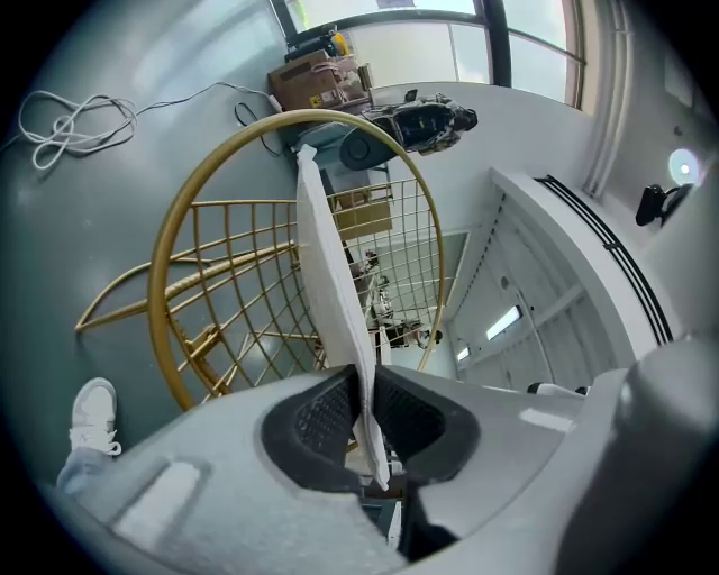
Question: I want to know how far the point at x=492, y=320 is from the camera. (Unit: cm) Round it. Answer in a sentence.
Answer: The point at x=492, y=320 has a depth from the camera of 309 centimeters.

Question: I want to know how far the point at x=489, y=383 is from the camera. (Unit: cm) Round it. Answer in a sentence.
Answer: The point at x=489, y=383 has a depth from the camera of 319 centimeters.

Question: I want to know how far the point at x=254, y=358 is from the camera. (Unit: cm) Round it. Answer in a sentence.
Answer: The point at x=254, y=358 has a depth from the camera of 59 centimeters.

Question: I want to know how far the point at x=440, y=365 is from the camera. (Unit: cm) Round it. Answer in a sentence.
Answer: The point at x=440, y=365 has a depth from the camera of 504 centimeters.

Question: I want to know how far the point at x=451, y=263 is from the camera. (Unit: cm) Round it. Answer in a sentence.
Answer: The point at x=451, y=263 has a depth from the camera of 376 centimeters.

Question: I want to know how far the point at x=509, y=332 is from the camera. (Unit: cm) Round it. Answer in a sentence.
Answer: The point at x=509, y=332 has a depth from the camera of 244 centimeters.

